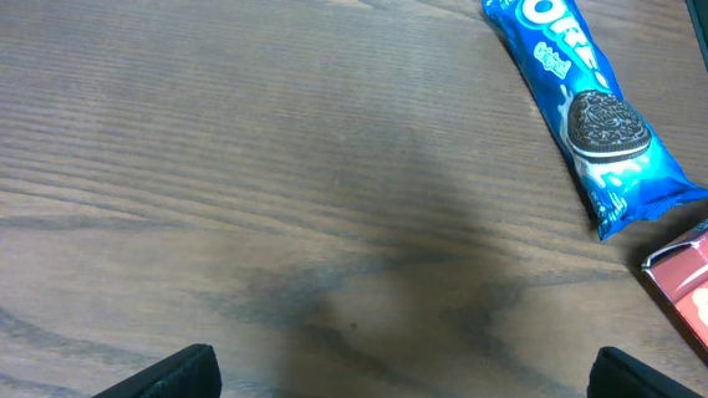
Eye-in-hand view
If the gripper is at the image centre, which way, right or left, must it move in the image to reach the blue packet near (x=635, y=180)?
right
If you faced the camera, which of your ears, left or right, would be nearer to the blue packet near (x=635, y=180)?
left
